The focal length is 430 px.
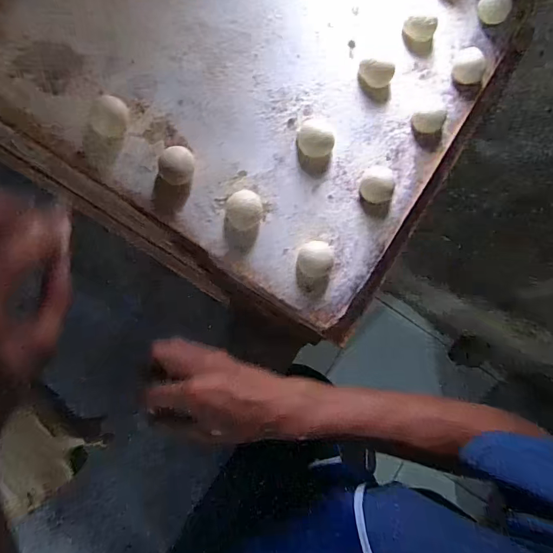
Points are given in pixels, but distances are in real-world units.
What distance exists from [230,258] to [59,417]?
1.134 ft

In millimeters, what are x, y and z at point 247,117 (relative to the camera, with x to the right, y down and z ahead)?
(-27, -149, 400)

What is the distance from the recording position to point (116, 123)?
14.60 inches

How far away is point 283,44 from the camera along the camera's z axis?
1.360ft

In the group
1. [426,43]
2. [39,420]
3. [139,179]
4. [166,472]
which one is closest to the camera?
[139,179]

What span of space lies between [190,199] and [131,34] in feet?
0.55

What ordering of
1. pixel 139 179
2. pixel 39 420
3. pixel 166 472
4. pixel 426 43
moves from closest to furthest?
pixel 139 179 < pixel 426 43 < pixel 39 420 < pixel 166 472

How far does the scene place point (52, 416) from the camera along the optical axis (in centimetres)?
54.0

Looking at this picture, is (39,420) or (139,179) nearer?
(139,179)

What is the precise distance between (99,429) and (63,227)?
1.282ft

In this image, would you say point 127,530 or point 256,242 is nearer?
point 256,242

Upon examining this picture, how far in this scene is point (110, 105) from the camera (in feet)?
1.21

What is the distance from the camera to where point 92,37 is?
392 mm

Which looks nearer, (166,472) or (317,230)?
(317,230)

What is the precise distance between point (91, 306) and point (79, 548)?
0.31 meters

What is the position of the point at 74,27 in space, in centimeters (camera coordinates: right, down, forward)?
(-18.4, -22.7, 39.0)

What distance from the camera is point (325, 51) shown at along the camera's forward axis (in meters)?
0.42

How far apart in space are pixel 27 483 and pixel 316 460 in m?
0.35

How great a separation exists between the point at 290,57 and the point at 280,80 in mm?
26

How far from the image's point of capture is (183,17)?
0.41 metres

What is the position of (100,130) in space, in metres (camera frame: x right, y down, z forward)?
(-0.152, -0.127, 0.370)

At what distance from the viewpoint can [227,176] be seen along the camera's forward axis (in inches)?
15.42

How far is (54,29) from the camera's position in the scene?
0.39m
